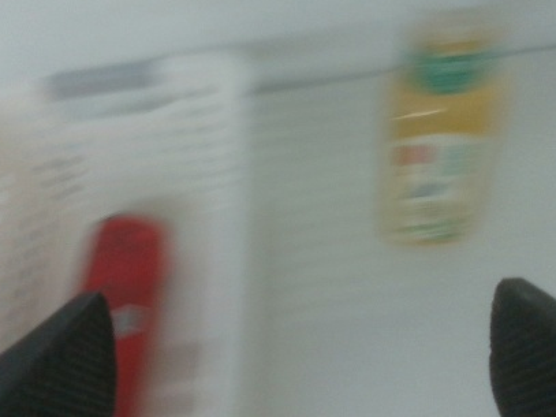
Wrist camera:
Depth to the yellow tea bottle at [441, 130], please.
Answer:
32.4 cm
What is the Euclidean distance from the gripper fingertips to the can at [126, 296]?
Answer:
31.5 cm
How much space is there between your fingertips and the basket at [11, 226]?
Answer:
33.3 cm
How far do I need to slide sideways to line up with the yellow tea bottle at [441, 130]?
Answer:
right: 7.8 cm
